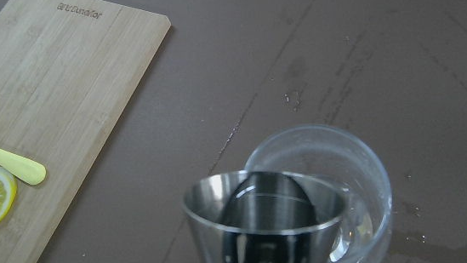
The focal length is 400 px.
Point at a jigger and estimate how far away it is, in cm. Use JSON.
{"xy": [256, 255], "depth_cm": 14.1}
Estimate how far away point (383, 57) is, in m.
0.40
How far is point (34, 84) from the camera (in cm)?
46.1
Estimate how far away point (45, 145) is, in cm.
42.1
